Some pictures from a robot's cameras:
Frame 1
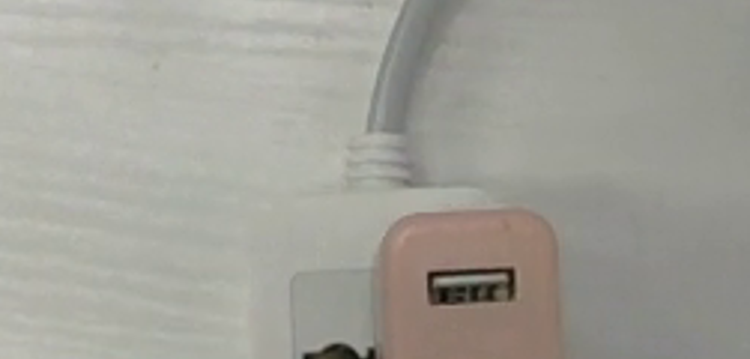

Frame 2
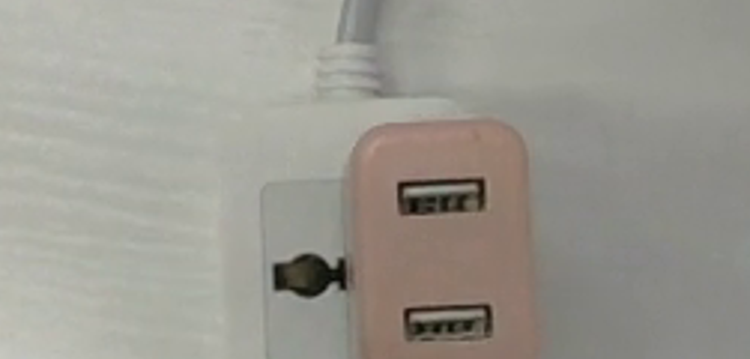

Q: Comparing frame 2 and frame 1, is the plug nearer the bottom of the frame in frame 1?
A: Yes
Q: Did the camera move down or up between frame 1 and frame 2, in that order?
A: Down
